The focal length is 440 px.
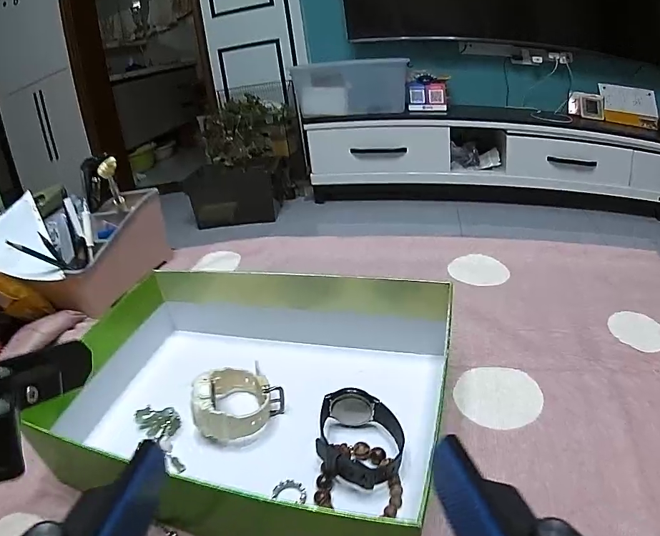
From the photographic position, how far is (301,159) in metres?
2.070

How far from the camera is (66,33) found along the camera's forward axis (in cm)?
202.4

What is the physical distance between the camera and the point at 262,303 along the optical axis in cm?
38.3

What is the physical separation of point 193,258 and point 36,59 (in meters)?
2.633

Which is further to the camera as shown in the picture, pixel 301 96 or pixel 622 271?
pixel 301 96

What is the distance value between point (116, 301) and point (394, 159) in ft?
4.883

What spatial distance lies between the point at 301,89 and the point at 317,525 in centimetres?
180.5

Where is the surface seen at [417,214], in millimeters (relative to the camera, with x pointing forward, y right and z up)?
(1789, 359, 224)

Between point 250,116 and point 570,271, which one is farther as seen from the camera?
point 250,116

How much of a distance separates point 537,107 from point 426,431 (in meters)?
2.010

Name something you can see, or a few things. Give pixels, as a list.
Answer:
- brown wooden bead bracelet (394, 497)

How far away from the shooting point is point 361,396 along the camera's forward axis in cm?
28.9

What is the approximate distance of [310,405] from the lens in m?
0.324

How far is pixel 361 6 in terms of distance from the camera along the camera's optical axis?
1.736 metres

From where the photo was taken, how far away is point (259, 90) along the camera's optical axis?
6.734 ft

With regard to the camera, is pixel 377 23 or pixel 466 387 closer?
pixel 466 387

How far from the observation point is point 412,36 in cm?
176.7

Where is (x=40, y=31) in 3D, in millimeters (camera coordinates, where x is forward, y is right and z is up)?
(2010, -1735, 1566)
